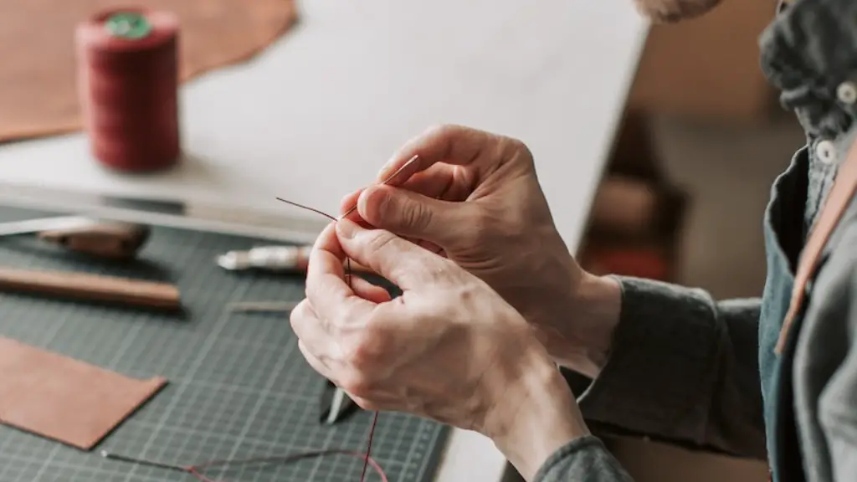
depth gap the spot at pixel (124, 235) vs the spot at pixel (831, 333) (cm): 29.3
the wooden handle tool at (100, 239) observed depth (cm): 108.4
the spot at pixel (385, 318) z distance from camera (cm): 84.6
viewer distance to the spool of thread at (130, 88) (cm): 114.6
the spot at pixel (160, 407) depth estimate (cm): 97.4
